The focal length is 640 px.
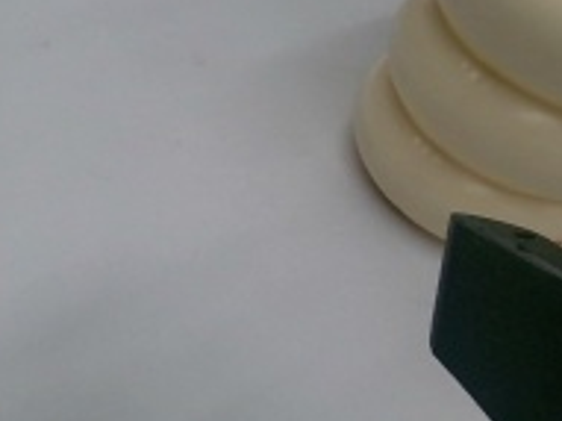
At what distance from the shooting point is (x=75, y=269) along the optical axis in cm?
19.6

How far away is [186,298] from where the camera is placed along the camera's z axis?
201 millimetres

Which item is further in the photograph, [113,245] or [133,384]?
[113,245]

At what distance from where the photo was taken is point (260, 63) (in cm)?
28.3

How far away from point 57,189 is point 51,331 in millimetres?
55

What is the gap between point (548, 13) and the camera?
6.99 inches

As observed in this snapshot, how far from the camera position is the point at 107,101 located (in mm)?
246

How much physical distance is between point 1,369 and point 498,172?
0.527 ft

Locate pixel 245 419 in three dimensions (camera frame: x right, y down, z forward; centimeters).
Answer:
(-1.0, 6.0, 18.2)

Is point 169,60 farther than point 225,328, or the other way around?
point 169,60

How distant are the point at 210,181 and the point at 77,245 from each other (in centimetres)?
5.6

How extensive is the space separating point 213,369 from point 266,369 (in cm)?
1.6

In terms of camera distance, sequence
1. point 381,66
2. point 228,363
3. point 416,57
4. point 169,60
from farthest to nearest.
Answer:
point 169,60 > point 381,66 > point 416,57 > point 228,363

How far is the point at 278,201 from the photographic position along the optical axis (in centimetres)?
23.7

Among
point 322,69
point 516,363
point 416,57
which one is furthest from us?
point 322,69

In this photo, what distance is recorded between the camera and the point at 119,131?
238 millimetres

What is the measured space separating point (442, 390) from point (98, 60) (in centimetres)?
17.9

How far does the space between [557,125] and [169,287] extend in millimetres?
122

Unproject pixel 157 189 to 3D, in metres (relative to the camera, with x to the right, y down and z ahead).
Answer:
(-0.044, -0.007, 0.225)

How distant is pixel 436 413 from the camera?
200mm

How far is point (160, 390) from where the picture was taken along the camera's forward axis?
7.08 inches

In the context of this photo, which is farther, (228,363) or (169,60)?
(169,60)

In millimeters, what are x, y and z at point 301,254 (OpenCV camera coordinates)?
(6, 15, 224)
